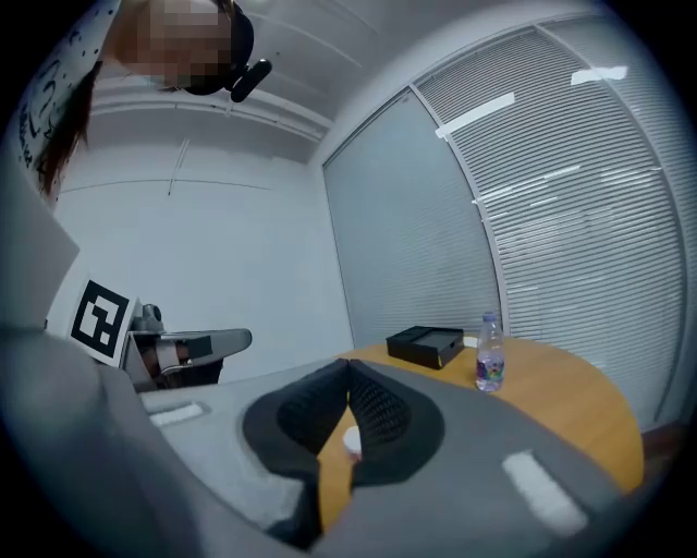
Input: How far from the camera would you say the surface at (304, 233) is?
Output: 1.52 meters
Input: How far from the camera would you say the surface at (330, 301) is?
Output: 1.50 meters
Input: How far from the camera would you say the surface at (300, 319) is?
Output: 1.30 meters
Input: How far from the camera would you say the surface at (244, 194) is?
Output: 1.22 meters
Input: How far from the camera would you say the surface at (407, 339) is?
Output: 0.62 meters
